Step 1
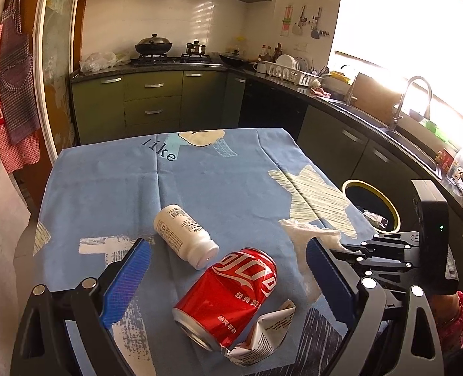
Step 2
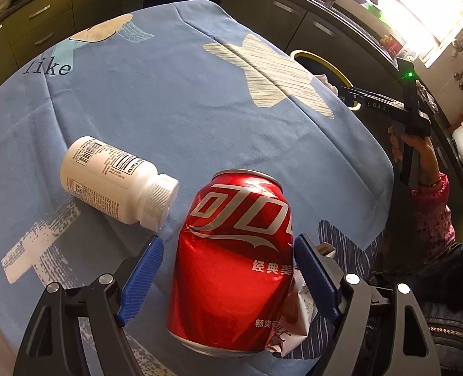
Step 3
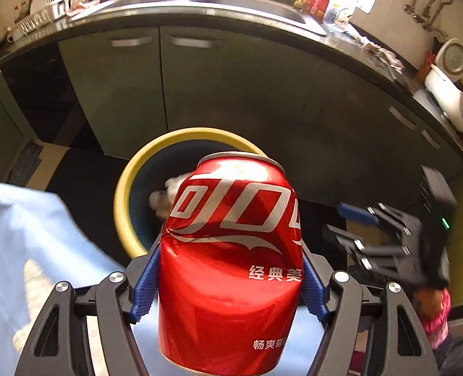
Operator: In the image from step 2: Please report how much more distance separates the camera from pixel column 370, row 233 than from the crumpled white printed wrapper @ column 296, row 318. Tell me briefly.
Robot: About 114 mm further away.
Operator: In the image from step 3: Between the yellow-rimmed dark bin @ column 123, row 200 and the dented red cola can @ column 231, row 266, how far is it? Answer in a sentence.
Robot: I'd say 206 mm.
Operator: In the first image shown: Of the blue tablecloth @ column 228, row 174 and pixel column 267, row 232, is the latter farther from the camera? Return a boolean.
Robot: false
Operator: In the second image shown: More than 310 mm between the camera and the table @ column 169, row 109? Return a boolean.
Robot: false
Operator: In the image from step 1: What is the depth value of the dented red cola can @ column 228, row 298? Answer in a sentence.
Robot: I'd estimate 159 mm.
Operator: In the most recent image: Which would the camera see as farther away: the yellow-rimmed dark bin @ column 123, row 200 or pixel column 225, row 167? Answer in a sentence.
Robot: The yellow-rimmed dark bin @ column 123, row 200 is farther.
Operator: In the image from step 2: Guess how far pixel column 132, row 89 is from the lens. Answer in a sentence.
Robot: That's 189 mm.
